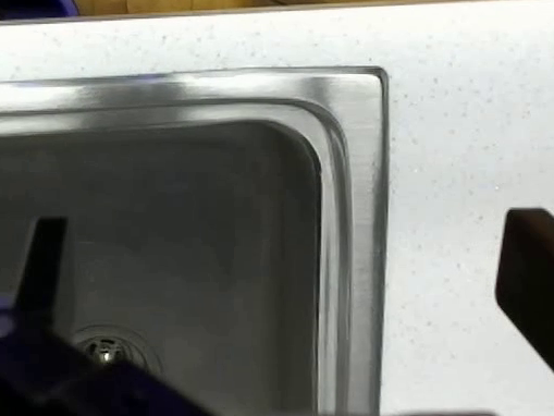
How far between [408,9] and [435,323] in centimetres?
25.5

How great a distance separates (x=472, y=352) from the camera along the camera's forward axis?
2.287ft

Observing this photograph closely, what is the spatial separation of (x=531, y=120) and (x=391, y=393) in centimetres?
24.8

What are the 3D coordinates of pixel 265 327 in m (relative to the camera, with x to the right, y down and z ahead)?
(-0.014, 0.113, 0.778)

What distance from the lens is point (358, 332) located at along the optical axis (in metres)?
0.670

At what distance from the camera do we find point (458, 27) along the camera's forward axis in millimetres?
598

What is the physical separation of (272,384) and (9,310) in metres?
0.691

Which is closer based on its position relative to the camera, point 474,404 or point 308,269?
point 308,269

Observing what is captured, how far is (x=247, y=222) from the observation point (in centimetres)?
74.6

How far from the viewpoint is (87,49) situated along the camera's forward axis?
543mm

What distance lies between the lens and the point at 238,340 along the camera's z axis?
0.790 metres

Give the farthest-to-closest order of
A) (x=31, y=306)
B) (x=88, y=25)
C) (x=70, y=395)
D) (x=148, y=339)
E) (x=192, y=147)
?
(x=148, y=339) > (x=192, y=147) > (x=88, y=25) > (x=31, y=306) > (x=70, y=395)

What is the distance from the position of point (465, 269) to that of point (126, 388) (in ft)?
1.960

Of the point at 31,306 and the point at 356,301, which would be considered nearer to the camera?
the point at 31,306

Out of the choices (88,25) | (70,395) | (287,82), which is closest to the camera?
(70,395)

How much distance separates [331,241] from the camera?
2.080ft

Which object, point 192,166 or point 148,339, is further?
point 148,339

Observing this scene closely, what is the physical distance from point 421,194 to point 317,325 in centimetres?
13.4

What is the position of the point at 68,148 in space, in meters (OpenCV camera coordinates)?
(-0.184, -0.052, 0.682)

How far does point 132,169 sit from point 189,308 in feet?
0.506

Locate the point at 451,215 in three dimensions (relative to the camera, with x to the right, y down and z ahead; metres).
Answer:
(0.131, 0.004, 0.648)

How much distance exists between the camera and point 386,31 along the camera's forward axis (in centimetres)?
58.7

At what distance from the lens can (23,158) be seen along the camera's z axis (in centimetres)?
67.6
